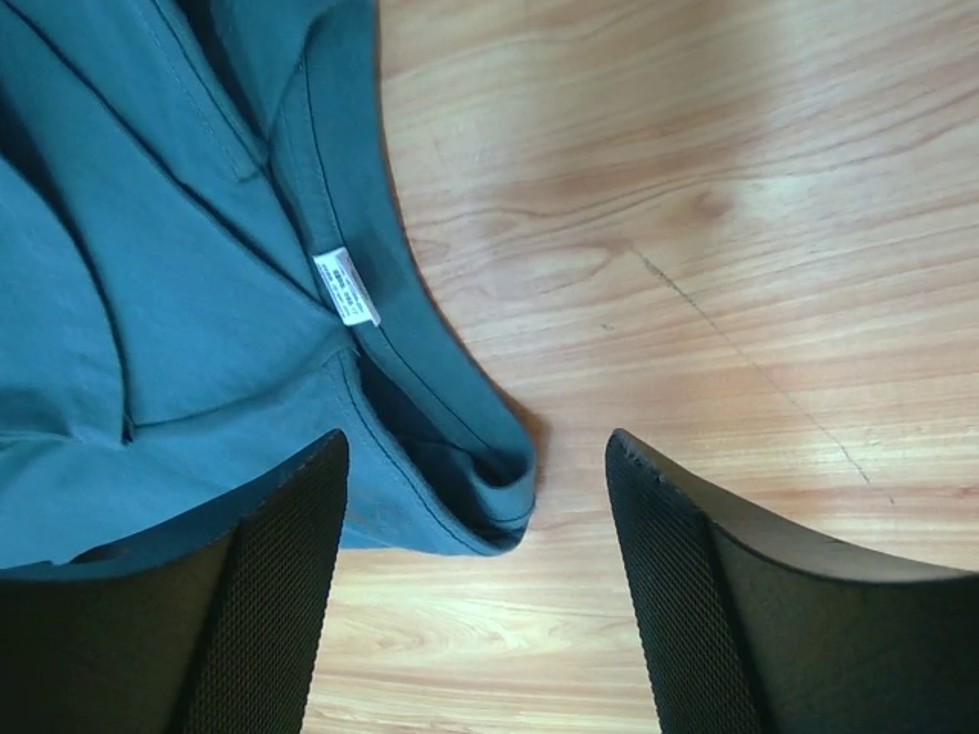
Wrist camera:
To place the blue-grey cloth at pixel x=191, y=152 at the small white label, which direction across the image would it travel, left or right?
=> right
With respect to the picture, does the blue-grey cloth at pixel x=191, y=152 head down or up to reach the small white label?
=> down
